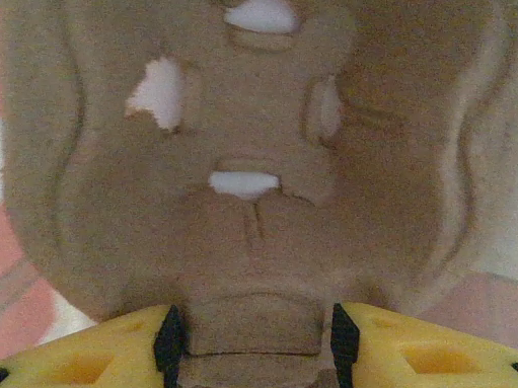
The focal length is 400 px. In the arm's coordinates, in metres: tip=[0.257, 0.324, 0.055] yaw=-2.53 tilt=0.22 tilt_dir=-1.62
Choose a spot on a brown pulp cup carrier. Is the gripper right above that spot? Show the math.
Brown pulp cup carrier: at (260, 120)
Where the gripper would land: (257, 320)
Gap right in the picture ≈ 0.005 m
Gap up in the picture ≈ 0.044 m
Picture right, in the arm's axes = (cos(yaw), sin(yaw)) = (cos(-2.53), sin(-2.53)) = (-0.819, -0.574)
Picture up, in the arm's axes = (-sin(yaw), cos(yaw)) = (0.574, -0.819)
Move = gap right × picture right + gap up × picture up = 0.005 × (-0.819, -0.574) + 0.044 × (0.574, -0.819) = (0.021, -0.039) m
New position = tip + move = (0.257, 0.324) + (0.021, -0.039) = (0.278, 0.285) m
Distance to move = √(0.021² + (-0.039)²) = 0.044 m
Lined up (within 0.02 m)? 0.044 ≥ 0.02, so no
